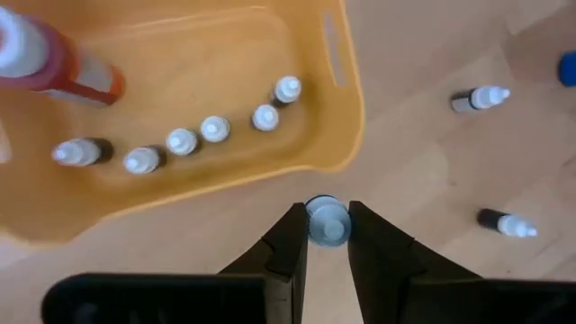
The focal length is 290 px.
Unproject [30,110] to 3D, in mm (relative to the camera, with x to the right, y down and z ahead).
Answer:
(-157, -33, 174)

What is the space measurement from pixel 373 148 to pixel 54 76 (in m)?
0.23

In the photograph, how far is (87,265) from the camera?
216 millimetres

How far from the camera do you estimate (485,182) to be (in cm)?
29.7

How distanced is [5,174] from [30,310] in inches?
4.89

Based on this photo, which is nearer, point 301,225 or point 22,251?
point 301,225

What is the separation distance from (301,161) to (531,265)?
1.003 ft

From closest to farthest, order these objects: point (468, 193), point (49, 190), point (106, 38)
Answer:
point (49, 190)
point (106, 38)
point (468, 193)

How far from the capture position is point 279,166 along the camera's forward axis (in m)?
0.20

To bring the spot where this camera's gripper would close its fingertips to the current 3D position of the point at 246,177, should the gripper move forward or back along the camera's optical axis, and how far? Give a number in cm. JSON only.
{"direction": "forward", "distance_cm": 8.1}

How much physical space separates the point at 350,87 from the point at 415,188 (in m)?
0.15

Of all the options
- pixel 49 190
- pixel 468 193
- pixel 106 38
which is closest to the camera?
pixel 49 190

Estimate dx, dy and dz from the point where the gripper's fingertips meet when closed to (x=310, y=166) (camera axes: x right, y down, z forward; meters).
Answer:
(0.002, -0.018, 0.077)

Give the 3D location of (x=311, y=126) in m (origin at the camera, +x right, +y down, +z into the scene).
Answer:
(0.017, -0.031, 0.234)

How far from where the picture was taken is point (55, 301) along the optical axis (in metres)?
0.04

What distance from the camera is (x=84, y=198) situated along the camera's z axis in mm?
186

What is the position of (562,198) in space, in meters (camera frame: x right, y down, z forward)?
(0.305, 0.037, 0.324)

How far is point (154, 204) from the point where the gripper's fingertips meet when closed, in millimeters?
114

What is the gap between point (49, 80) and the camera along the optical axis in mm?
142

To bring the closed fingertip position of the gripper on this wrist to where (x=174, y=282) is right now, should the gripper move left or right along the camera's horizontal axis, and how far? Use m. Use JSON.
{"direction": "left", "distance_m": 0.024}

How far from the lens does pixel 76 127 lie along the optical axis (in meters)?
0.20

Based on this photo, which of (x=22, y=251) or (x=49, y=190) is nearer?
(x=49, y=190)

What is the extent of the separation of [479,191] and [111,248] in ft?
1.11

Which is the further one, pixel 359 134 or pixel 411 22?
pixel 411 22

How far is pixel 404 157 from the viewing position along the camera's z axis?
0.893 ft

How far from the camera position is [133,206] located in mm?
175

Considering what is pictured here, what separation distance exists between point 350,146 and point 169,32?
0.516 ft
